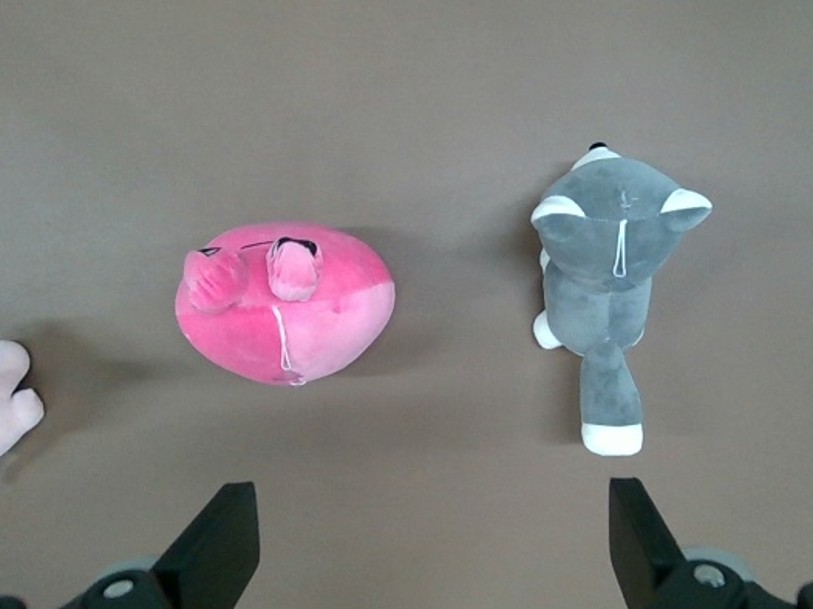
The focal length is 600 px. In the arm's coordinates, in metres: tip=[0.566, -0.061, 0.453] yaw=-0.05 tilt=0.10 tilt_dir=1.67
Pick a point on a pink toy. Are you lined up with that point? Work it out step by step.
Pink toy: at (282, 302)
Going straight down, the gripper lands at: (466, 323)
Offset right in the picture ~ -0.141 m
Offset up in the picture ~ 0.034 m
Picture right, in the arm's axes = (cos(yaw), sin(yaw)) = (cos(-0.05), sin(-0.05)) = (0.999, -0.050)
Picture up, in the arm's axes = (-sin(yaw), cos(yaw)) = (0.050, 0.999)
Move = offset right * picture right + offset up * picture up = -0.141 * (0.999, -0.050) + 0.034 * (0.050, 0.999) = (-0.139, 0.041) m
New position = tip + move = (0.566, -0.061) + (-0.139, 0.041) = (0.427, -0.020) m
Length of the move = sqrt((-0.139)**2 + 0.041**2) = 0.145 m
Lined up (within 0.02 m)? 0.145 >= 0.02, so no
